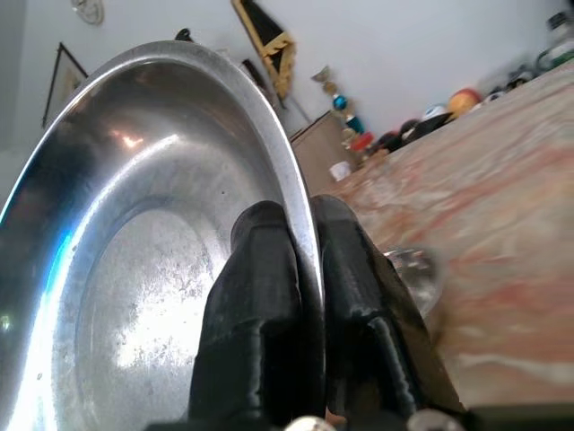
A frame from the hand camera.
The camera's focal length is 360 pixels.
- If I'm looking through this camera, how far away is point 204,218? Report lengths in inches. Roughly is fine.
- 5 in from the camera.
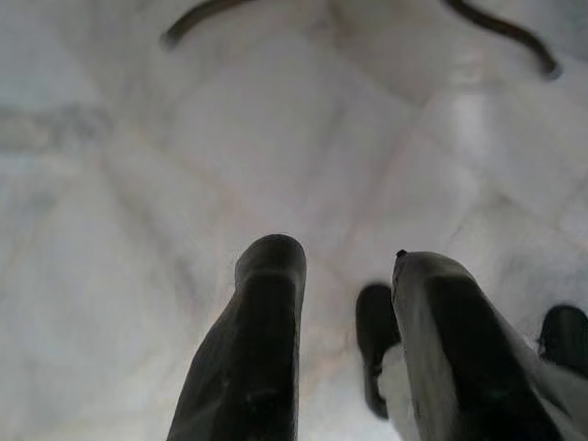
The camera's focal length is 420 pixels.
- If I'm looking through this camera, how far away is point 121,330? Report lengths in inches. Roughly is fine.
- 25 in from the camera.
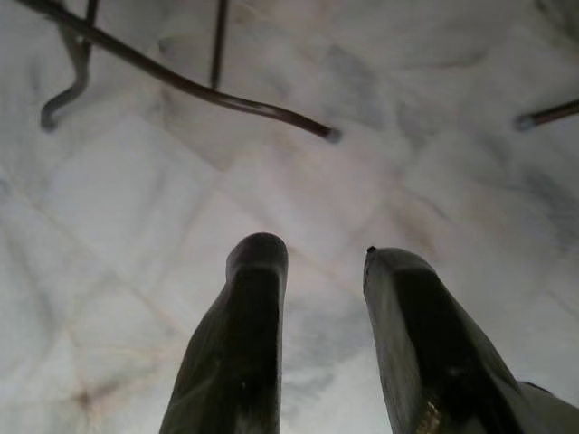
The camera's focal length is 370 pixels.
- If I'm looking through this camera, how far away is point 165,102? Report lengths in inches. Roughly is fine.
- 31 in from the camera.
